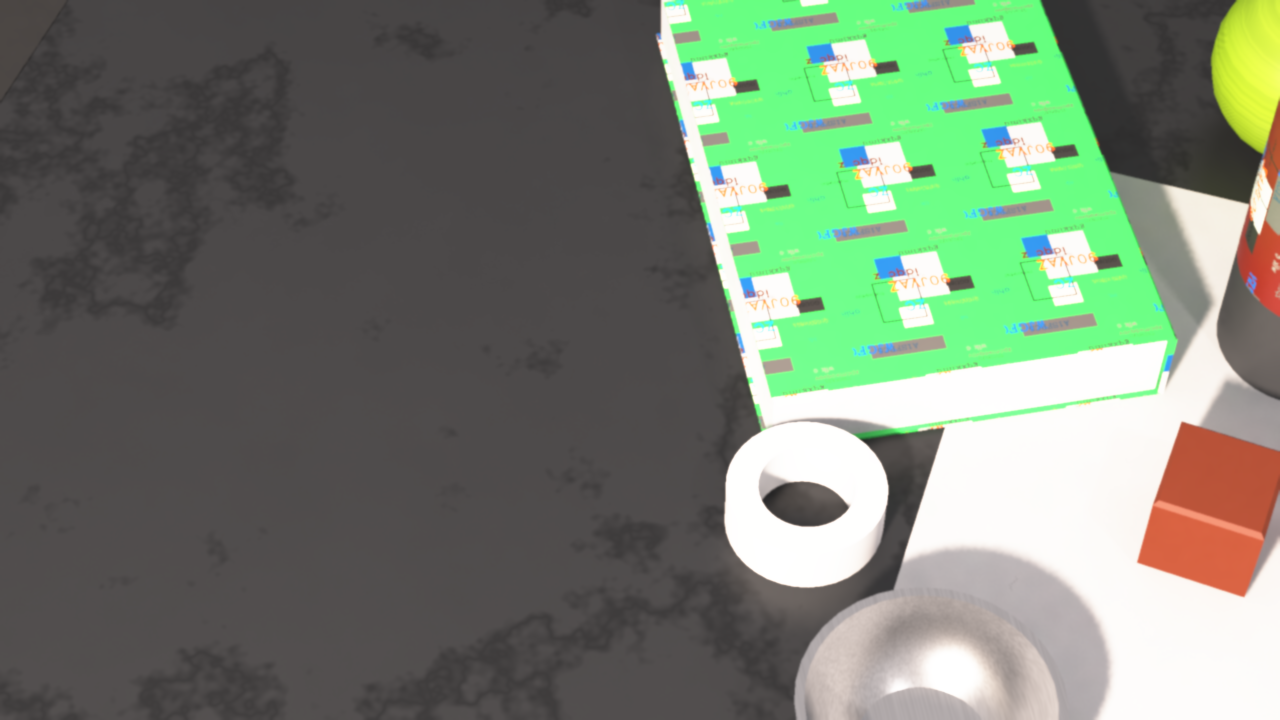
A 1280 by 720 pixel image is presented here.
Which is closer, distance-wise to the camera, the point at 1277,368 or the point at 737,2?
the point at 1277,368

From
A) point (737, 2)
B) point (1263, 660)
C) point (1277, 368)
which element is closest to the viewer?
point (1263, 660)

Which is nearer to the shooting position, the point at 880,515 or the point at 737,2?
the point at 880,515

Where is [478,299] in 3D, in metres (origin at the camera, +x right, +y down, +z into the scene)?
(-0.057, -0.021, 0.895)

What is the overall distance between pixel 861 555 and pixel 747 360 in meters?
0.092

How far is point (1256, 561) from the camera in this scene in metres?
0.798

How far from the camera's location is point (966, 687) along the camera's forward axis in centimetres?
78.9

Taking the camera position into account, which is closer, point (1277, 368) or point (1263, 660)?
point (1263, 660)

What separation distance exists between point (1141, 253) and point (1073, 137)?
56 millimetres

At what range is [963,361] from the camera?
838mm

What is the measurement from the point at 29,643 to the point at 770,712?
23.7 centimetres

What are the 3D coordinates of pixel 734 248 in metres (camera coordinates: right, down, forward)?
(0.032, -0.038, 0.868)

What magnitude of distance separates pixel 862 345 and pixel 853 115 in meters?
0.105

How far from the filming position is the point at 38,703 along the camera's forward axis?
2.606ft

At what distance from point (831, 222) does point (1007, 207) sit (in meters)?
0.062

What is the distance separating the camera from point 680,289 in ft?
2.945

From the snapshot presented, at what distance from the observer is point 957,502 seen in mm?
840

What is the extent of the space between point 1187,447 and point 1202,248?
12.3 centimetres

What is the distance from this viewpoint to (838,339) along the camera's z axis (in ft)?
2.767

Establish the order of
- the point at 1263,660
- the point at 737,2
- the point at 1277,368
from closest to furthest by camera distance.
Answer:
the point at 1263,660, the point at 1277,368, the point at 737,2

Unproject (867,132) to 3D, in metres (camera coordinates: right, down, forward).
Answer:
(0.081, -0.081, 0.902)

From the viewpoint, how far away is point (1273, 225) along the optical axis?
81.6 centimetres

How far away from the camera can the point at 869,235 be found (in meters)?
0.872
